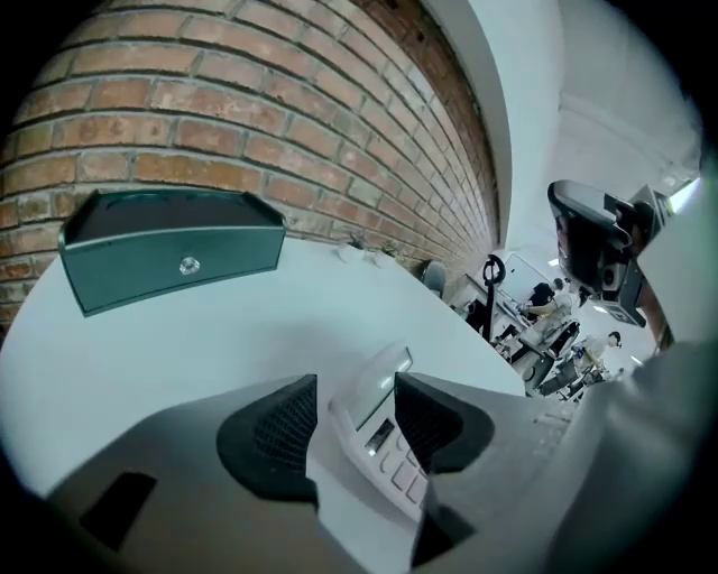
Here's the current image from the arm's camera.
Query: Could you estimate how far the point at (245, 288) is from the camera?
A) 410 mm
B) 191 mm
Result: B)
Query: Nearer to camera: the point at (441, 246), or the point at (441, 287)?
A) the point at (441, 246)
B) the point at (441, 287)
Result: A)
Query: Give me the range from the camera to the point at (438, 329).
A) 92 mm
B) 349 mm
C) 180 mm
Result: B)
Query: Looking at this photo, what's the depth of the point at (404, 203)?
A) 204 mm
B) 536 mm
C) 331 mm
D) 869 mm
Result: B)
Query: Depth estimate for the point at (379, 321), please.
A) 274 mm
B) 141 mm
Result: A)
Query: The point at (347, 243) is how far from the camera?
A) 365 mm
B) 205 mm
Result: A)
